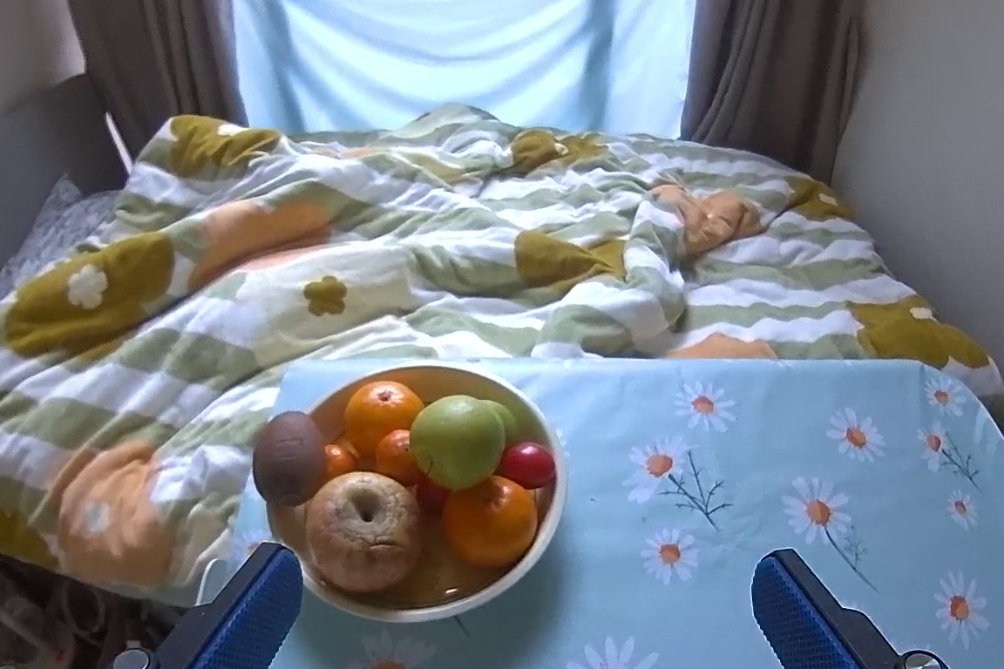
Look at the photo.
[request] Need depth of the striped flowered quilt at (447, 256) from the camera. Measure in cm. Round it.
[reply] Approximately 80 cm.
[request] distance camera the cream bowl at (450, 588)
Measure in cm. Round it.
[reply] That's 31 cm.
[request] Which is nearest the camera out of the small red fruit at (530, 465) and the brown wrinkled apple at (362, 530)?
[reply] The brown wrinkled apple, by the look of it.
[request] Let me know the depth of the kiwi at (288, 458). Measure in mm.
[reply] The kiwi at (288, 458) sits about 303 mm away.
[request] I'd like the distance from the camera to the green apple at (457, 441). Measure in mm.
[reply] I'd say 293 mm.
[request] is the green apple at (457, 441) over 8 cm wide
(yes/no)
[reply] No
